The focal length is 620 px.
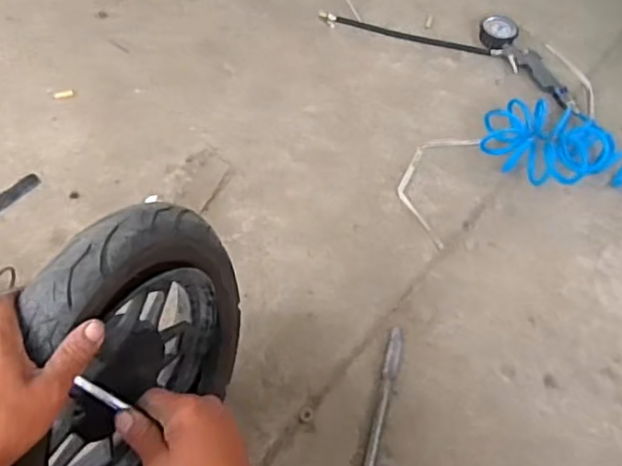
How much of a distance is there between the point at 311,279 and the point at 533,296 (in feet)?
1.050

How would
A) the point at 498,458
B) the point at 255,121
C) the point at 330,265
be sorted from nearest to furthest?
the point at 498,458
the point at 330,265
the point at 255,121

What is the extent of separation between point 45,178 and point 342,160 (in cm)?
46.3

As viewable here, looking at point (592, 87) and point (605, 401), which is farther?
point (592, 87)

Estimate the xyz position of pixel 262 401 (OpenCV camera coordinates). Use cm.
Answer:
(-6.2, 20.6, 81.1)

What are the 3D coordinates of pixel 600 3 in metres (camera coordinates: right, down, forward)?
(0.564, -0.450, 1.161)

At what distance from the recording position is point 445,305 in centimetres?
88.6

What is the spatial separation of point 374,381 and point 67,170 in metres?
0.549

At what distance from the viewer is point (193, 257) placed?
66.1 centimetres

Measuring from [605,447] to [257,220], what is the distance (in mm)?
539

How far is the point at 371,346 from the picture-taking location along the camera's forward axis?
85.1cm

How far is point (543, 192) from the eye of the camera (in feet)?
3.229

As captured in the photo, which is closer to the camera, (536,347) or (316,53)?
(536,347)

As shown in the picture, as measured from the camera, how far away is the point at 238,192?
0.951 m

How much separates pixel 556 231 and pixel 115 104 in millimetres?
738

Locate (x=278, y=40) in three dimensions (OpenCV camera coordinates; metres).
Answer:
(-0.061, -0.364, 1.115)

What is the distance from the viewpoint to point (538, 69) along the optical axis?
1.099 m

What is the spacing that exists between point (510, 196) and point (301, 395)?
17.74 inches

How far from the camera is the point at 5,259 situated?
2.856 ft

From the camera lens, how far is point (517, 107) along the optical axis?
40.18 inches

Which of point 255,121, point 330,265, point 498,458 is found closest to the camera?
point 498,458

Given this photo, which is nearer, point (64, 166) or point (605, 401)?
point (605, 401)

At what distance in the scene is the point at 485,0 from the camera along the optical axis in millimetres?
1196
